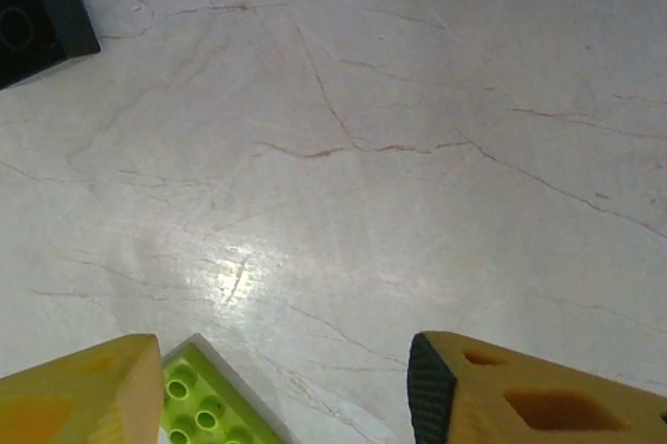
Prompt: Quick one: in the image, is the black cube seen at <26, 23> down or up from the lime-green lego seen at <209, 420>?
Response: Up

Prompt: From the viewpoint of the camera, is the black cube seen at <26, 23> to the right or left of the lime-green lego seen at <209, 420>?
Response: Left

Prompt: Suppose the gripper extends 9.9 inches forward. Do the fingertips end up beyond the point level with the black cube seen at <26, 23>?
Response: Yes

